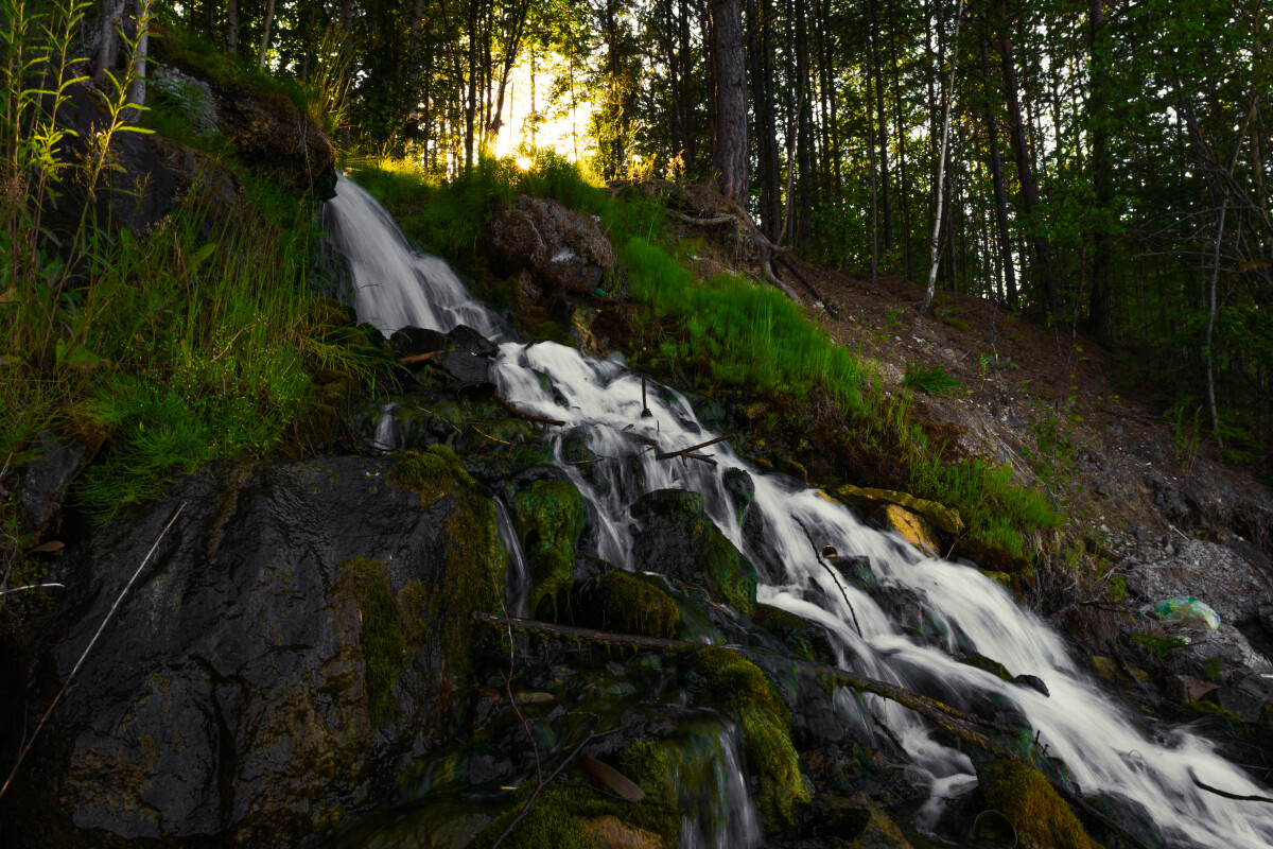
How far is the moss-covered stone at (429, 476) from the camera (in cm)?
273.8
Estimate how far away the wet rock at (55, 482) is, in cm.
210.9
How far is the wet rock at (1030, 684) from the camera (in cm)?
417.2
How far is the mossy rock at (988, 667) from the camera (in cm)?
418.4
